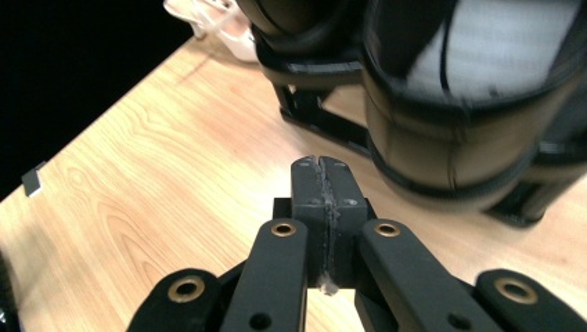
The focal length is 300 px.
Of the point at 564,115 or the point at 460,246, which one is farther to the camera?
the point at 460,246

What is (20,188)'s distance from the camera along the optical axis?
0.423m

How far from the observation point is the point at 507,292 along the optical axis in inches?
2.16

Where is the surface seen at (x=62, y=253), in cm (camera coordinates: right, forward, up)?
(-26.5, 34.4, -10.2)

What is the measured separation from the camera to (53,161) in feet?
1.432

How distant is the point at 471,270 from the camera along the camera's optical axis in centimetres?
23.3

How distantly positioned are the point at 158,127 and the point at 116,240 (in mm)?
157

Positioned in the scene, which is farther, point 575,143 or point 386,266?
point 575,143

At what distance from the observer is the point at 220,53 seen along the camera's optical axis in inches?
18.41

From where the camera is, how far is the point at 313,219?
0.267ft

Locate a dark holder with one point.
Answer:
[450,139]

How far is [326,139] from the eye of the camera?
0.331m

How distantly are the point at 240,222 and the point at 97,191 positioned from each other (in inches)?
8.29

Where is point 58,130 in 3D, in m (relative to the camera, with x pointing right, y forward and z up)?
(-0.396, 0.505, 0.059)

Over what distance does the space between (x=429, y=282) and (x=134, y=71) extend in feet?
2.032

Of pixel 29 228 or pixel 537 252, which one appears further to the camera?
pixel 29 228

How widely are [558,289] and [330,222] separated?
235 millimetres

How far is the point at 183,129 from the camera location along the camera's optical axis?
0.399m
